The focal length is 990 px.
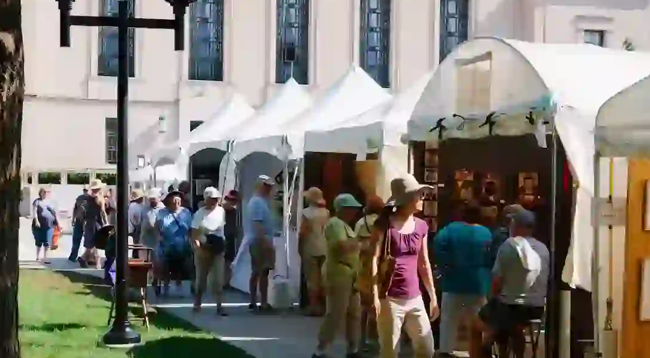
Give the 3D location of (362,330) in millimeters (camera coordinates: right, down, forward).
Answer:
(388, 1562, 10174)

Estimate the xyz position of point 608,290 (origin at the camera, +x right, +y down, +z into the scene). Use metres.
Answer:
(2.09, 0.82, 7.31)

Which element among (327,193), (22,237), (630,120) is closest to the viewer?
(630,120)

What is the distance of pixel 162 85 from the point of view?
30.9 metres

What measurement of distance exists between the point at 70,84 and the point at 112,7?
8.96 ft

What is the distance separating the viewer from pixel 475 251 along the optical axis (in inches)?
350

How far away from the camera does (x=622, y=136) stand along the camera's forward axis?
22.4 feet

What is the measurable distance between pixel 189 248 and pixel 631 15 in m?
24.8

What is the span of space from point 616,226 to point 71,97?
2531 centimetres

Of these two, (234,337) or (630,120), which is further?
(234,337)

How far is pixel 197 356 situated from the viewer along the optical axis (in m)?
9.61

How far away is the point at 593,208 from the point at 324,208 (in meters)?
4.77

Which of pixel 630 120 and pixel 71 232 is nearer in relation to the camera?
pixel 630 120

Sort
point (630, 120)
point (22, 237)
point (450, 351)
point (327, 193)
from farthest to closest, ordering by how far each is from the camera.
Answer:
1. point (22, 237)
2. point (327, 193)
3. point (450, 351)
4. point (630, 120)

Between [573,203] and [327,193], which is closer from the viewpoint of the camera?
[573,203]

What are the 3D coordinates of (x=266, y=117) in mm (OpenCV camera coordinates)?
(-951, -1000, 15950)

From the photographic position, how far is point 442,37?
33.7 m

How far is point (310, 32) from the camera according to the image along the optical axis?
32.2m

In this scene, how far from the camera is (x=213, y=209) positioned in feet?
42.1

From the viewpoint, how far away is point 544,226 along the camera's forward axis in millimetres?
9646

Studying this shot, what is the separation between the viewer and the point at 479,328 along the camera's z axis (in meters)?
8.65

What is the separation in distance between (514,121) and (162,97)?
23801 mm

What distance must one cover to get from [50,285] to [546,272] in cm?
1031
